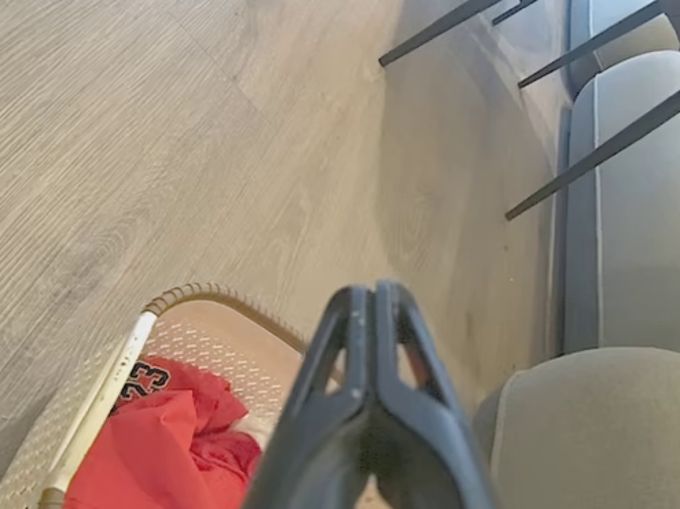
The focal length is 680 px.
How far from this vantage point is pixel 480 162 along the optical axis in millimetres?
1239

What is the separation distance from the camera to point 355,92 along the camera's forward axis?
99.6 centimetres

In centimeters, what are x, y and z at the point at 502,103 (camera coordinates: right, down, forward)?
(35.0, -32.9, 141.9)

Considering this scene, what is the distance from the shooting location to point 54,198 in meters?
0.579

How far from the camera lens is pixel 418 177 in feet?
3.437

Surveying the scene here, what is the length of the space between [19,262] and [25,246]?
1.5cm

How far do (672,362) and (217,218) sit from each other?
51.0 centimetres

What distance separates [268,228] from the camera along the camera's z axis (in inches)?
29.98

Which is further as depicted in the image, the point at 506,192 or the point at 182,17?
the point at 506,192

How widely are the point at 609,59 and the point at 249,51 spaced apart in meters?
1.302

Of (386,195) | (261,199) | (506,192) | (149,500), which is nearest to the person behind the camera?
(149,500)

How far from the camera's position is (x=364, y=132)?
975 millimetres

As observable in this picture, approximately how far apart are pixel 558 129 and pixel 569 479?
3.883ft

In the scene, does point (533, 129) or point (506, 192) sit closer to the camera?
point (506, 192)

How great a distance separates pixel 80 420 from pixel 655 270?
1014 mm

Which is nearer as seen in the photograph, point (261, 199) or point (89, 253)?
point (89, 253)

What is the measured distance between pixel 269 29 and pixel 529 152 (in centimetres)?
76.0

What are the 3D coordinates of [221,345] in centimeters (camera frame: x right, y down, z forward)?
(-9.0, 6.9, 52.7)

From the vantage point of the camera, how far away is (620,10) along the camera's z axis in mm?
1880

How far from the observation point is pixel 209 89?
30.20 inches

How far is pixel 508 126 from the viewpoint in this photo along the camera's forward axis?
4.628 feet

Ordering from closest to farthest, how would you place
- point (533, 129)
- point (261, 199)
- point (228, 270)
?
1. point (228, 270)
2. point (261, 199)
3. point (533, 129)

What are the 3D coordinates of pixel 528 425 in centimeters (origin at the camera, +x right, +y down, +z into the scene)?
(20.4, 18.5, 72.5)
